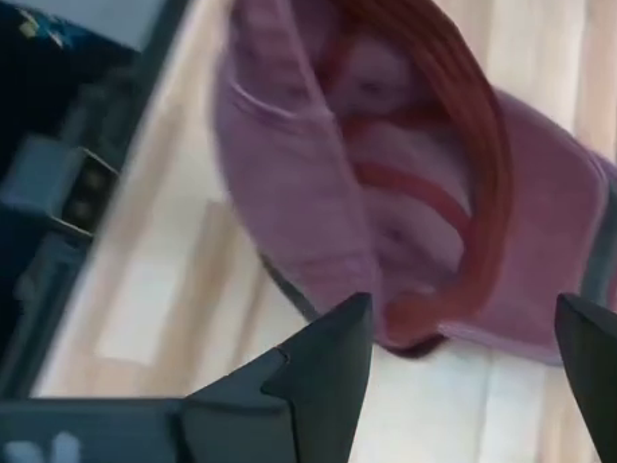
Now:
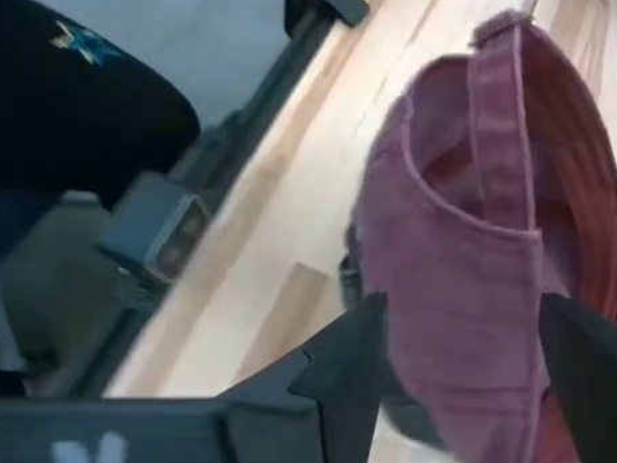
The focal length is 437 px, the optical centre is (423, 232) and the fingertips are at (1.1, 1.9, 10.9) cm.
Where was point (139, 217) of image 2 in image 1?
[35, 177]
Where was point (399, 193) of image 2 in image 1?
[228, 103]
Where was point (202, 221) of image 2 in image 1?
[108, 176]
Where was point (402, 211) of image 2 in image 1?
[235, 120]
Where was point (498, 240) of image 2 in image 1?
[302, 126]
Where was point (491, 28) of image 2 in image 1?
out of view
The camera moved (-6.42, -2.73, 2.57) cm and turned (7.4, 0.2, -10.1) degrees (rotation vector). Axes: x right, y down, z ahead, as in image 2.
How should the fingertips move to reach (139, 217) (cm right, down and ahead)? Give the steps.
Match in image 1: (35, 177)
Lens distortion: small
With the camera's turn undone = (35, 177) rotated by (-7.4, -0.2, 10.1) degrees = (50, 167)
Disparity in x = 50 - 139 = -89 px
Pixels from centre = 50 - 423 = -373 px
Depth = (focal length · move right - pixels from centre · move ahead) / disparity = (437 · (-6.42) - (-373) · 2.57) / (-89) = (-2805.54 - (-958.61)) / (-89) = -1846.93 / (-89) = 20.8 cm
Right of the camera ≈ -13.7 cm
Down from the camera ≈ -0.7 cm
Offset = (right, down, depth) - fingertips = (-13.7, -0.7, 20.8) - (1.1, 1.9, 10.9) = (-14.8, -2.6, 9.9) cm
Would closing now pinch that exact spot? no
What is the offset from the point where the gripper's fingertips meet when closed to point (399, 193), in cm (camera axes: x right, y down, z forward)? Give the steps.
Match in image 1: (228, 103)
Lens distortion: small
With the camera's turn undone = (228, 103) rotated by (-7.4, -0.2, 10.1) degrees = (253, 131)
Disparity in x = 253 - 399 = -146 px
Pixels from centre = 253 - 423 = -170 px
Depth = (focal length · move right - pixels from centre · move ahead) / disparity = (437 · (-6.42) - (-170) · 2.57) / (-146) = (-2805.54 - (-436.9)) / (-146) = -2368.64 / (-146) = 16.2 cm
Right of the camera = (x - centre x) · depth / focal length = (399 - 423) · 16.2 / 437 = -0.9 cm
Down from the camera = (y - centre y) · depth / focal length = (193 - 232) · 16.2 / 437 = -1.4 cm
Offset = (right, down, depth) - fingertips = (-0.9, -1.4, 16.2) - (1.1, 1.9, 10.9) = (-2.0, -3.3, 5.3) cm
Would closing now pinch that exact spot? no
